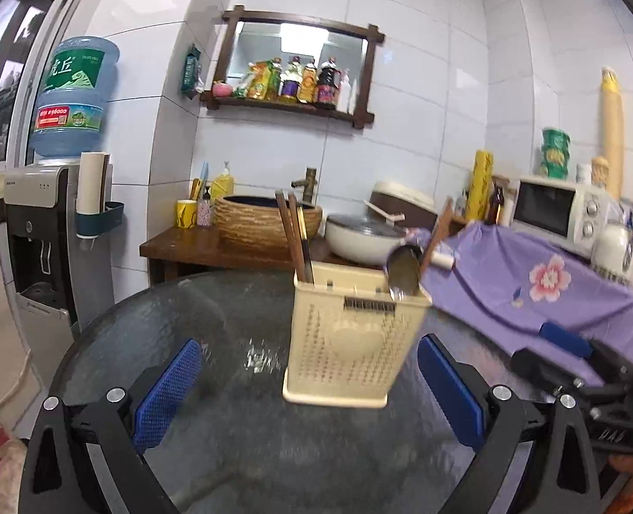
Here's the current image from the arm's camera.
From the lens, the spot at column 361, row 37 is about 98.1 centimetres away.
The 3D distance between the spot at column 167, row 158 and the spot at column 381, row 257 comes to 82.8 centimetres.
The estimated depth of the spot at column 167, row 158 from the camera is 82.7 centimetres.
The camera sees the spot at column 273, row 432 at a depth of 24.4 centimetres.
